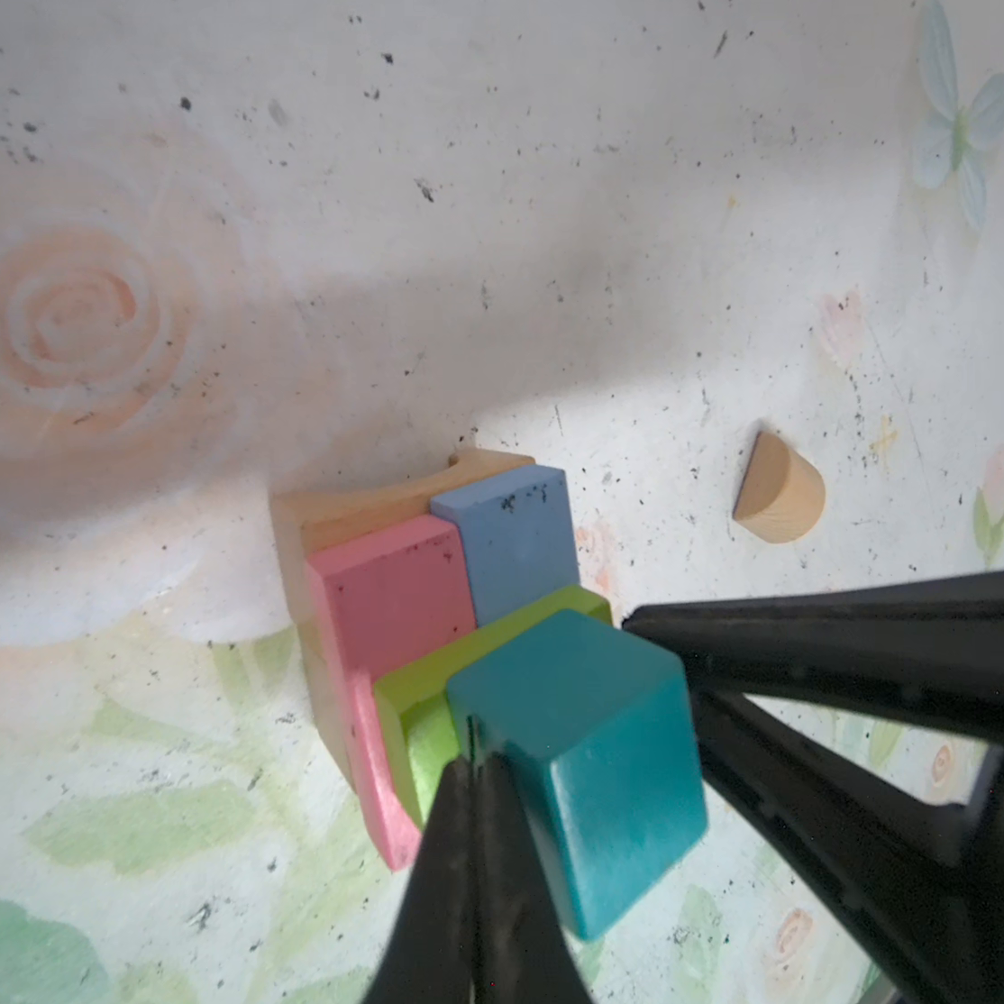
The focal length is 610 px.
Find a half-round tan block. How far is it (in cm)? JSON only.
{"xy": [780, 506], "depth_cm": 23.0}
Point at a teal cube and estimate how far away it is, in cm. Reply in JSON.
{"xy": [569, 701], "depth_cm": 9.4}
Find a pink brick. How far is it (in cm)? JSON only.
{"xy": [388, 585], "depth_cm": 11.6}
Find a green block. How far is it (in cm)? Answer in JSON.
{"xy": [419, 731], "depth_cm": 10.7}
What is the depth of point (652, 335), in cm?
20.9
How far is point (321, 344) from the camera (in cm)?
15.1
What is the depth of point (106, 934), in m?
0.136
